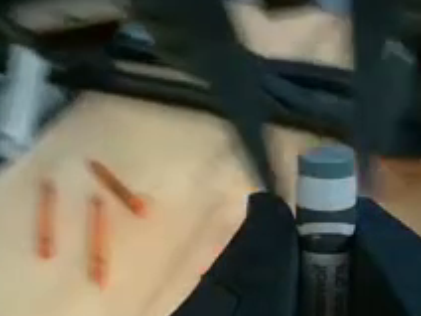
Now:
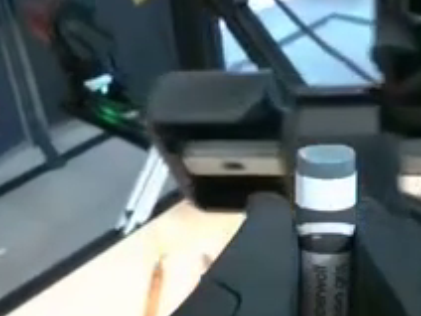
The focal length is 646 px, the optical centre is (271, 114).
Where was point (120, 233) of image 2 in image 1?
[3, 160]
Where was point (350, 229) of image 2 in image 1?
on the gripper
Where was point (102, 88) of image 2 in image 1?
out of view
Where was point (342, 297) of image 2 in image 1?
on the gripper
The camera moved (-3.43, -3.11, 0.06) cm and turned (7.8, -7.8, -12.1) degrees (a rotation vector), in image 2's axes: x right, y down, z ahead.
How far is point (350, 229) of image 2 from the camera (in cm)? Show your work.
Match in image 1: it moves with the camera, so can't triangulate
Estimated depth ≈ 9.1 cm
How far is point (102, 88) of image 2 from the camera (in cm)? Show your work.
Match in image 1: out of view, so can't triangulate
Estimated depth ≈ 81.1 cm
